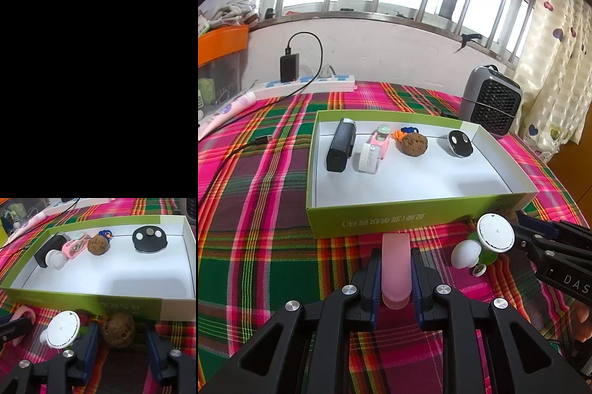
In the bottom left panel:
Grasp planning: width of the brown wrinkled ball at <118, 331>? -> 26 mm
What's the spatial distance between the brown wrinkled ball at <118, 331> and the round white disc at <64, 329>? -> 42 mm
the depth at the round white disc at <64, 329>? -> 105 mm
